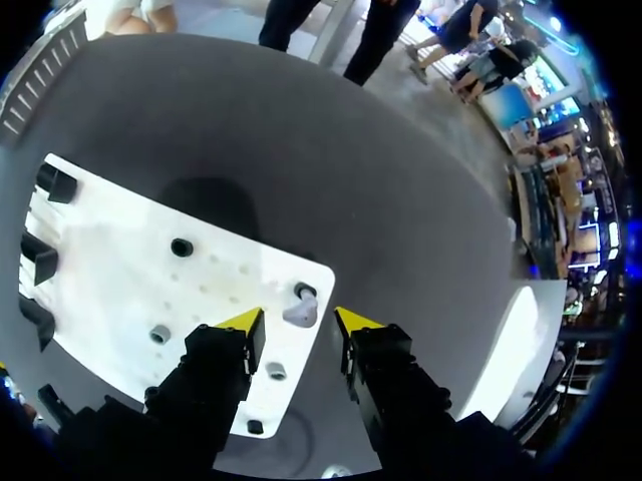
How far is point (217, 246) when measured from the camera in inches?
4.59

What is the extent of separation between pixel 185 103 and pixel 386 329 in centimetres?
19.6

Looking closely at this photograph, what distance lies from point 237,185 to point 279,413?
0.16 meters

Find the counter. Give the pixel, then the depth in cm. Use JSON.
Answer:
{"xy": [401, 200], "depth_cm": 16.3}

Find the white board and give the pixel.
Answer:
[121,265]

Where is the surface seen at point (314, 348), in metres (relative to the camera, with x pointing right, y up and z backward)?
(0.004, -0.079, -0.132)

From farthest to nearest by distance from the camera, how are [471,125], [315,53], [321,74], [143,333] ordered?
[471,125] → [315,53] → [321,74] → [143,333]

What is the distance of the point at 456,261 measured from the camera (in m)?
0.18

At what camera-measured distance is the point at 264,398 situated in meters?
0.11

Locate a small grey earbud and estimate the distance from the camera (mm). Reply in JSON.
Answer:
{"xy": [299, 312], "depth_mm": 100}

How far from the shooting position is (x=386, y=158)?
0.16 m

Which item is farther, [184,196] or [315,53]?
[315,53]

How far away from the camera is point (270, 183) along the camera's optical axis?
0.13m

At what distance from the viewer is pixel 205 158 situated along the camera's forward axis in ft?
0.40

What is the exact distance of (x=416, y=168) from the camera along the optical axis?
173 millimetres

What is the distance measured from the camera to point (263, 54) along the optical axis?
0.14 meters

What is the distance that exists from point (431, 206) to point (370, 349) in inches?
6.03

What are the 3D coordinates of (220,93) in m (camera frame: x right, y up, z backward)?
(-0.069, 0.110, -0.128)

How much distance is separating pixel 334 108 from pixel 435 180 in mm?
120

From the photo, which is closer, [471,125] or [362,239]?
[362,239]
